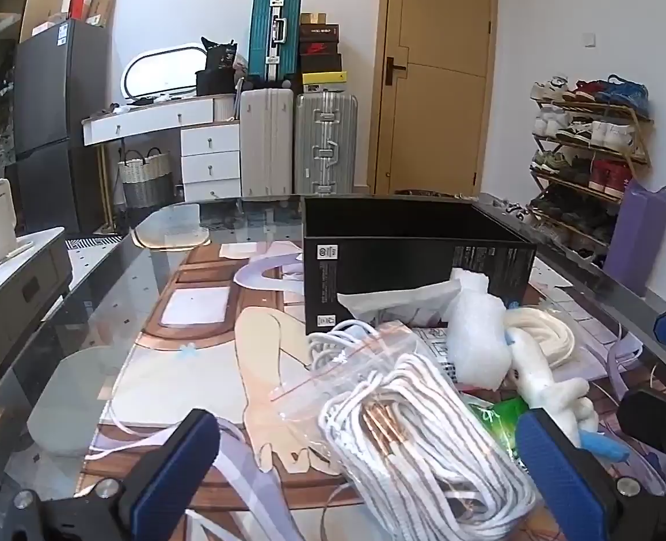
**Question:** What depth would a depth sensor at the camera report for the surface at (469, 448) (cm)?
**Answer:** 11.7 cm.

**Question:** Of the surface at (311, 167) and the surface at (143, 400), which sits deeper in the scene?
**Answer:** The surface at (311, 167).

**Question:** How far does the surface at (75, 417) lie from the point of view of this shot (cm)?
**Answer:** 16.0 cm.

